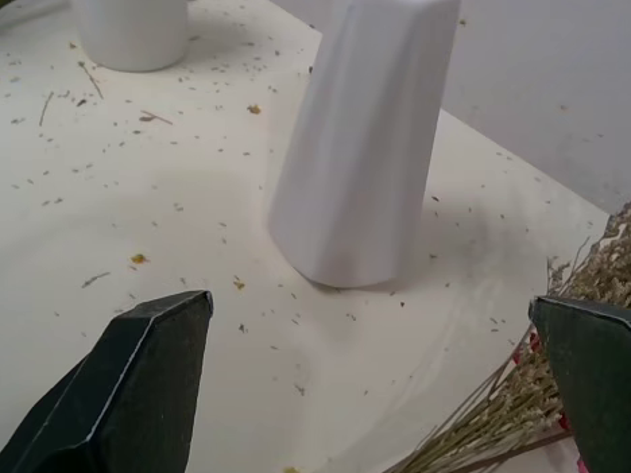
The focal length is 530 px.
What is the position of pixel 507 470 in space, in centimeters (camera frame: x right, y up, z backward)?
(8.1, -9.9, -21.9)

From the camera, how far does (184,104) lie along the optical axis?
1.184 feet

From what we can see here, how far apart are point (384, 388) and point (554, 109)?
0.976ft

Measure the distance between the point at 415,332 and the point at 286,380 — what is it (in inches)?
2.76

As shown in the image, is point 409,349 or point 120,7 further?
point 120,7

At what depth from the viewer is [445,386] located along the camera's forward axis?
0.244 meters

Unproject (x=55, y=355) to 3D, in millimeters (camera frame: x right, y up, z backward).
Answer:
(-111, -51, -228)

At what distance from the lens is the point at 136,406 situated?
0.222 feet

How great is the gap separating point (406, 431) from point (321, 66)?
0.157 metres

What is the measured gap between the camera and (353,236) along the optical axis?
0.246 m

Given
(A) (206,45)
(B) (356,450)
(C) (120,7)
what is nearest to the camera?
(B) (356,450)

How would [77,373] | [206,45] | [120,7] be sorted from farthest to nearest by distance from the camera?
[206,45]
[120,7]
[77,373]

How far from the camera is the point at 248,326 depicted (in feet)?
0.822

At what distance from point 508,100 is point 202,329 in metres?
0.386

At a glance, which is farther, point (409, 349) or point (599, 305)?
point (409, 349)

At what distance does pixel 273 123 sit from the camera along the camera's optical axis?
14.20 inches

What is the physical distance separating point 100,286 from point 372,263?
0.131 meters

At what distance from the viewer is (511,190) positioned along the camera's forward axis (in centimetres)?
34.8

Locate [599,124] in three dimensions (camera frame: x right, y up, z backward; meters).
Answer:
(0.225, 0.089, -0.418)

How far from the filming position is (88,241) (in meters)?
0.271

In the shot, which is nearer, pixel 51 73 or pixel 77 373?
pixel 77 373

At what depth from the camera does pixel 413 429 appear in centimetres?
22.7

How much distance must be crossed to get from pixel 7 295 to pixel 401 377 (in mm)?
184
